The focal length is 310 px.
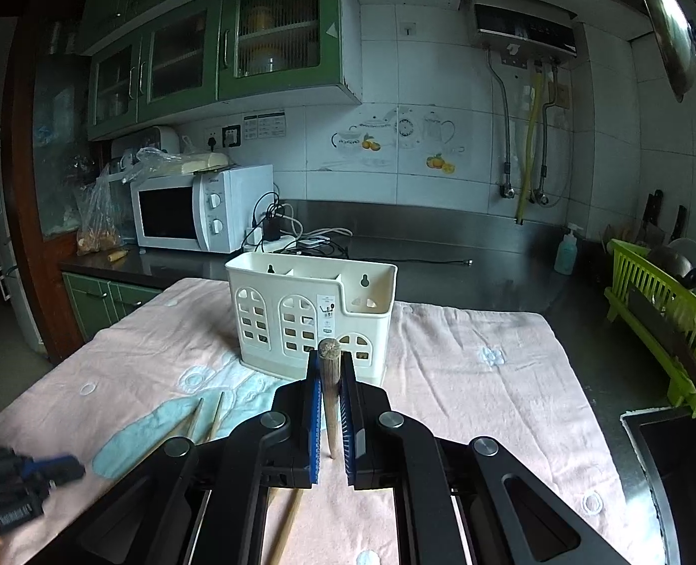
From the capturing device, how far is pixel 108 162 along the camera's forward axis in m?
1.01

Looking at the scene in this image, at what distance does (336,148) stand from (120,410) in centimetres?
100.9

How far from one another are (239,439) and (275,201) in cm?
108.5

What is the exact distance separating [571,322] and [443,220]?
1.949ft

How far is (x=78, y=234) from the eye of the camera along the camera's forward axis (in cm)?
86.6

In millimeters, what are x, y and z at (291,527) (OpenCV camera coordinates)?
(-42, 204, 193)

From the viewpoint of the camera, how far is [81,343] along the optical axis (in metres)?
0.97

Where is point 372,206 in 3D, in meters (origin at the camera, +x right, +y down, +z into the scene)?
(0.087, -0.267, 1.065)

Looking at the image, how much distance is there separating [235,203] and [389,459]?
2.849 ft

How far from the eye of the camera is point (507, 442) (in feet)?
0.89

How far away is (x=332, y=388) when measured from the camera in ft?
0.35

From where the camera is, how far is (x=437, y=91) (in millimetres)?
872

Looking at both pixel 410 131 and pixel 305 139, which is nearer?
pixel 410 131

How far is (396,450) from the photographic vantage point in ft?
0.22

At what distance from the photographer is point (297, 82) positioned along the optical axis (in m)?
0.67

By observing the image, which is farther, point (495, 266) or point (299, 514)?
point (495, 266)

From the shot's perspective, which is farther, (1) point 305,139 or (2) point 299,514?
(1) point 305,139
